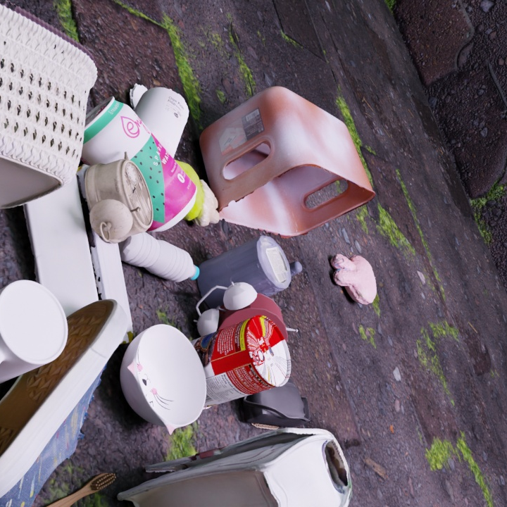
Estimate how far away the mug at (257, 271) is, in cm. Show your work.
Edges: (204, 303), (299, 262)
Real size ≈ 14.6 cm
Apparent size = √((299 − 204)² + (303 − 262)²) = 103 px
Focal length ≈ 650 px
Depth = focal length × real size / apparent size = 650 × 14.6 / 103 = 92.1 cm
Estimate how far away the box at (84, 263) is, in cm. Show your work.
Edges: (28, 202), (132, 331)
Real size ≈ 18.1 cm
Apparent size = √((132 − 28)² + (331 − 202)²) = 166 px
Depth = focal length × real size / apparent size = 650 × 18.1 / 166 = 70.9 cm
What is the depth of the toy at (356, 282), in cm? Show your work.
Edges: (358, 255), (358, 303)
Real size ≈ 9.4 cm
Apparent size = 303 − 255 = 48 px
Depth = focal length × real size / apparent size = 650 × 9.4 / 48 = 127.3 cm
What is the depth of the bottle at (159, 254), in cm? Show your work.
Edges: (121, 242), (198, 274)
Real size ≈ 10.6 cm
Apparent size = √((198 − 121)² + (274 − 242)²) = 83 px
Depth = focal length × real size / apparent size = 650 × 10.6 / 83 = 83.0 cm
